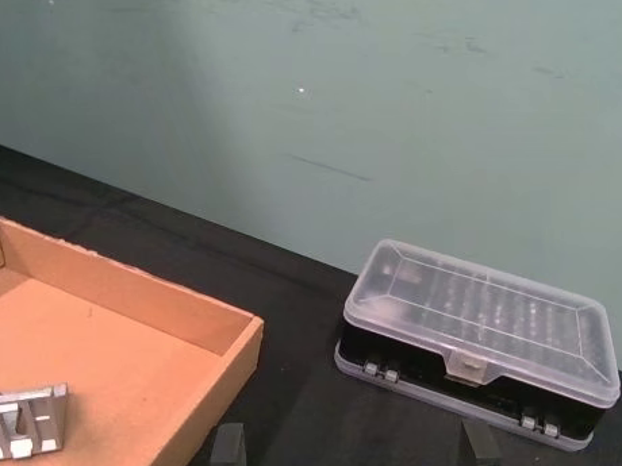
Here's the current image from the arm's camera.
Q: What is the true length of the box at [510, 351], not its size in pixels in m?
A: 0.154 metres
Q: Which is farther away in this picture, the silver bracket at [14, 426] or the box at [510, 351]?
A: The box
